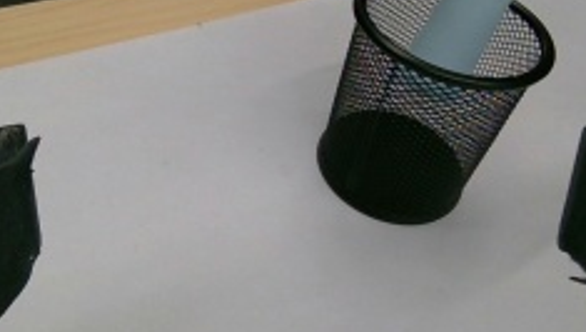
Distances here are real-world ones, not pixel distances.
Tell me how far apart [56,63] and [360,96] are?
194 millimetres

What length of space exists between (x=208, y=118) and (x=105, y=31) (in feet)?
0.441

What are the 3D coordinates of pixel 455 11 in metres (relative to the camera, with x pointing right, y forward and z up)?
(0.069, 0.232, 0.066)

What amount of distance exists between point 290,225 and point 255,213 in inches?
0.73

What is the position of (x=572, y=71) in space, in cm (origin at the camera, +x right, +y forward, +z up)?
(21.4, 42.4, 7.3)

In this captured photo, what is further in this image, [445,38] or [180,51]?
[180,51]

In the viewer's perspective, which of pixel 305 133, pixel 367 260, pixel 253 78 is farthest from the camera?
pixel 253 78

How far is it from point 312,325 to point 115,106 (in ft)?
0.548

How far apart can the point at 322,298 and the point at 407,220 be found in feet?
0.218

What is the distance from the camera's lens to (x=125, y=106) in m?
0.309

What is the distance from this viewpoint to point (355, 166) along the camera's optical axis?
0.892 ft

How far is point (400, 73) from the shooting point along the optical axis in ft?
0.738

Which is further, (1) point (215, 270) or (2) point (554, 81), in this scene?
(2) point (554, 81)

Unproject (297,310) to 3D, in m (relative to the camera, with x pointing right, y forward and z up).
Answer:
(0.002, 0.241, -0.063)

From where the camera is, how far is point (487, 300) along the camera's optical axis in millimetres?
264

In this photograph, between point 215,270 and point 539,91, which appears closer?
point 215,270

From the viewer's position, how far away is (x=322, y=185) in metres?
0.294

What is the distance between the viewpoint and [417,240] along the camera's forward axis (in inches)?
11.05

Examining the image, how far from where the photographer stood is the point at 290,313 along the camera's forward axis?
23.9cm

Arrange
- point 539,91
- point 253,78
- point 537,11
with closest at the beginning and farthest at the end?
point 253,78 → point 539,91 → point 537,11

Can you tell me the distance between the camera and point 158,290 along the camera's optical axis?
0.768ft

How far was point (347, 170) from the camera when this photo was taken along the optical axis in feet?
0.913

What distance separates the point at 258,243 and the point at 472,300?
105 millimetres
